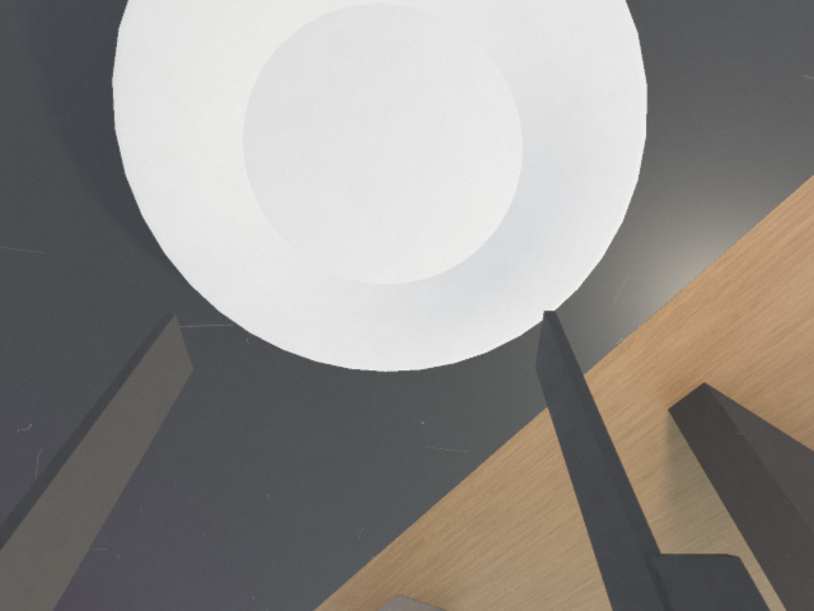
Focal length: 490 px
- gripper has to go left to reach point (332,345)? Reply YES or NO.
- YES
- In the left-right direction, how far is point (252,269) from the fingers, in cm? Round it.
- 7cm left
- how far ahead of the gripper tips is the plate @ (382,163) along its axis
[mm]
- 122mm
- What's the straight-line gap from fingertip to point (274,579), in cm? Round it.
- 42cm
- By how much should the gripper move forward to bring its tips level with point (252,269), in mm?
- 115mm
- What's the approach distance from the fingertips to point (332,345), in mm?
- 110mm
